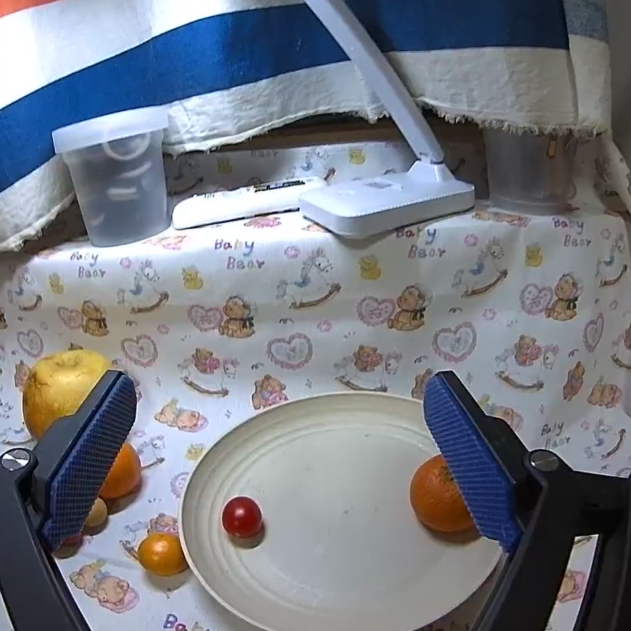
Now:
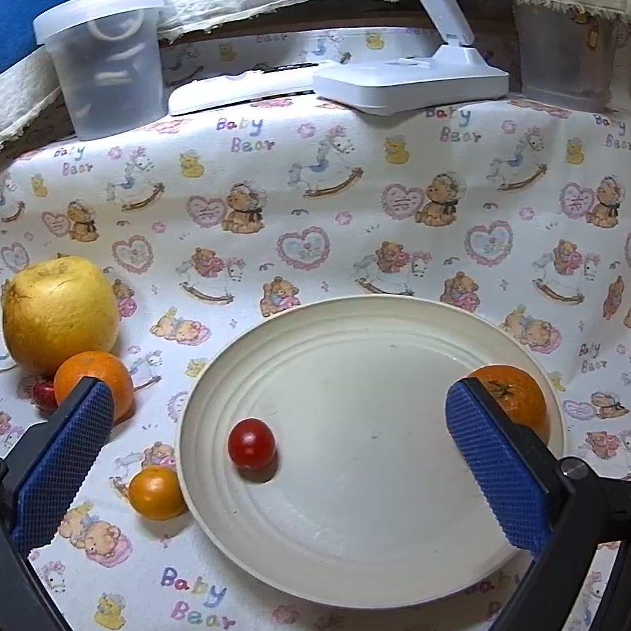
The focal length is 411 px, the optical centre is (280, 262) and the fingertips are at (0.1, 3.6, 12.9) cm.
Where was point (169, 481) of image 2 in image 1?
[172, 544]
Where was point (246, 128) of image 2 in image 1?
[240, 248]
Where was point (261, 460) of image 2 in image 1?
[250, 530]
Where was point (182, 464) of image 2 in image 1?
[184, 530]
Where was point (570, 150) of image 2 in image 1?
[529, 255]
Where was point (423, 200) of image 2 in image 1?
[394, 309]
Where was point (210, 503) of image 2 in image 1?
[207, 563]
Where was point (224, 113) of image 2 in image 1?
[221, 232]
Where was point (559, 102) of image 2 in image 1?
[520, 209]
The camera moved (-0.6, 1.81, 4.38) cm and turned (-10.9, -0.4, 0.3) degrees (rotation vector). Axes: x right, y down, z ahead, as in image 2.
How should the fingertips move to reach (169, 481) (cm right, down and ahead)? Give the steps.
Same point in image 1: (172, 544)
Lens distortion: too large to triangulate
Depth by eye ≈ 16.6 cm
Right of the camera ≈ -5.2 cm
Down from the camera ≈ 10.2 cm
From the fingertips = (right, down, depth) − fingertips = (-5.2, 10.2, 16.6) − (0.1, 3.6, 12.9) = (-5.3, 6.6, 3.7) cm
Is that point where the fingertips would close? no
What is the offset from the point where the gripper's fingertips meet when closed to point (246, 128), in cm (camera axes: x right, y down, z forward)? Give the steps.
Same point in image 1: (240, 248)
Lens distortion: too large to triangulate
Depth by eye ≈ 24.9 cm
Right of the camera ≈ -2.1 cm
Down from the camera ≈ -8.5 cm
From the fingertips = (right, down, depth) − fingertips = (-2.1, -8.5, 24.9) − (0.1, 3.6, 12.9) = (-2.2, -12.1, 12.0) cm
Is that point where the fingertips would close? no
